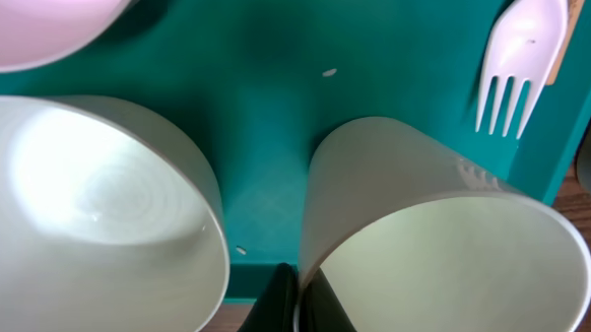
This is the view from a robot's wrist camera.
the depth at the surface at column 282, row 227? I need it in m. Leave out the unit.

0.174

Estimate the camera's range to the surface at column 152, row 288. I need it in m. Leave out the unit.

0.162

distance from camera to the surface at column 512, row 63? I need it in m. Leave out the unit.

0.133

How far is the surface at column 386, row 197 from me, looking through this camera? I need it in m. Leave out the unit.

0.075

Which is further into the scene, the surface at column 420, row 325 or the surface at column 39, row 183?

surface at column 39, row 183

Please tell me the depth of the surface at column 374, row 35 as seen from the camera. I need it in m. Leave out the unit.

0.132

